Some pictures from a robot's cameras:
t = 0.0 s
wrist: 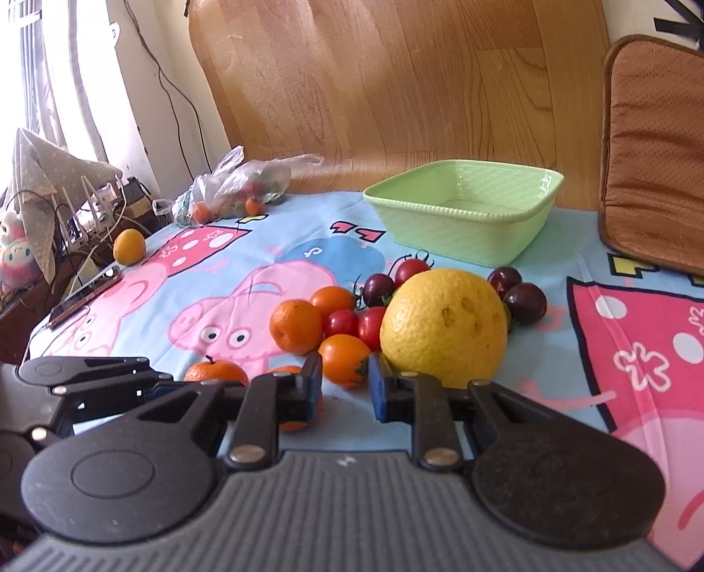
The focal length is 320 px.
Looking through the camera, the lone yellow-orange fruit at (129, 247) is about 47.7 cm away.
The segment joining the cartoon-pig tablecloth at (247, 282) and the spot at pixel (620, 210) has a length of 43.6 cm.
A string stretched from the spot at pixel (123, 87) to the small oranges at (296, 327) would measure 81.9 cm.
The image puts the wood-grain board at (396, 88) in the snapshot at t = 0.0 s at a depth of 41.0 cm.
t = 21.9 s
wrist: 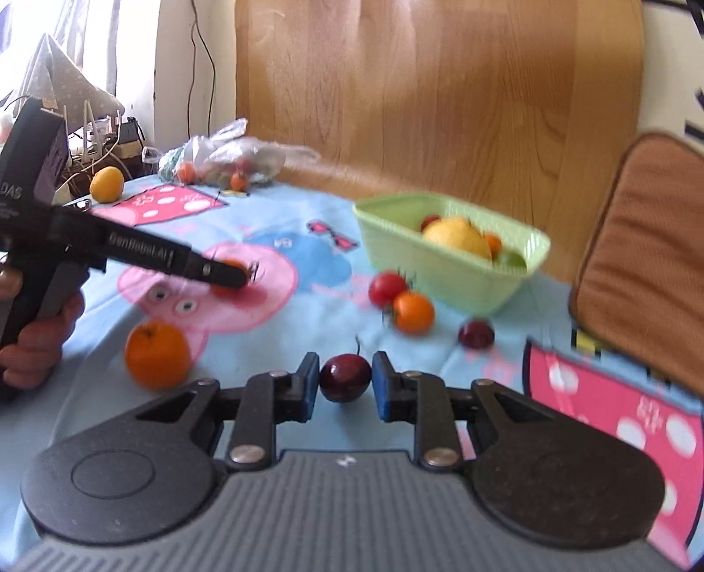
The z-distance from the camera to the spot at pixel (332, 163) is 55.5 cm.
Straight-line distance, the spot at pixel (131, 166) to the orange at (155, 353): 72.5 cm.
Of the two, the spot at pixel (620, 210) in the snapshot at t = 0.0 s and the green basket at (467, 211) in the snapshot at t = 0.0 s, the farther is the spot at pixel (620, 210) in the snapshot at t = 0.0 s.
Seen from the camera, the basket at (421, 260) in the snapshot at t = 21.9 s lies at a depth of 25.3 cm.
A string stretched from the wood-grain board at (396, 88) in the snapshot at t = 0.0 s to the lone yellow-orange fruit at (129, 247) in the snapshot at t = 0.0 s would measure 50.0 cm.
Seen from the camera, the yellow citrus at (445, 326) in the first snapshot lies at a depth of 14.1 cm.
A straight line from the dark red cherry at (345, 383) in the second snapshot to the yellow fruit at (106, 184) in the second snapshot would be 52.9 cm long.
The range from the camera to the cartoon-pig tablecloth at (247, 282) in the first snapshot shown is 33.1 cm.
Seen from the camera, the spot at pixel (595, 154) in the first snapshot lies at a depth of 30.0 cm.
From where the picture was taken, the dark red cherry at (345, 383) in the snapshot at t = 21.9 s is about 13.1 cm away.
